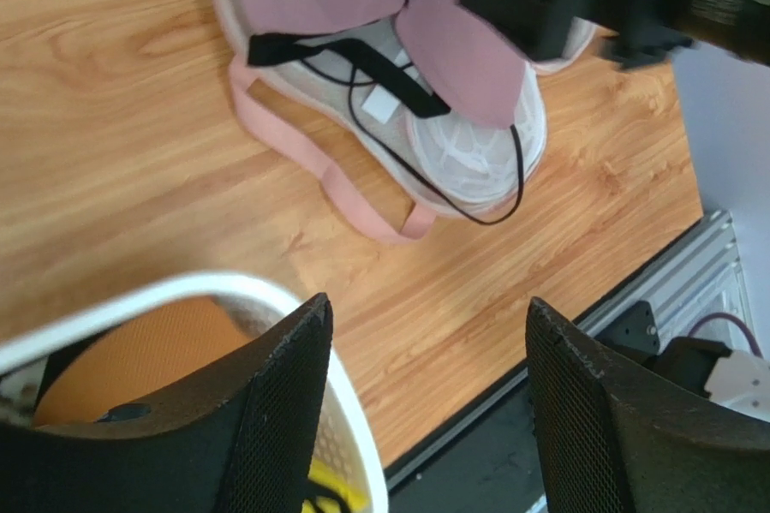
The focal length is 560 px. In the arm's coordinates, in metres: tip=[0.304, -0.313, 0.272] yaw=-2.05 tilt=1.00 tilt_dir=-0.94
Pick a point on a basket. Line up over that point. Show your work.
Basket: at (256, 300)
Spot straight below the gripper: (203, 255)
Offset right in the picture ≈ 0.010 m
Offset up in the picture ≈ -0.021 m
Picture right, in the arm's axes = (cos(yaw), sin(yaw)) = (cos(-2.05), sin(-2.05)) = (-0.461, -0.887)
Picture up, in the arm's axes = (-sin(yaw), cos(yaw)) = (0.887, -0.461)
Move = offset right · picture right + offset up · picture up = 0.010 · (-0.461, -0.887) + (-0.021) · (0.887, -0.461) = (-0.023, 0.001) m
Goal = tip + move = (0.304, -0.313) + (-0.023, 0.001) = (0.281, -0.312) m
Length of the move = √((-0.023)² + 0.001²) = 0.023 m
Lined up before moving (within 0.02 m)? 0.023 ≥ 0.02, so no
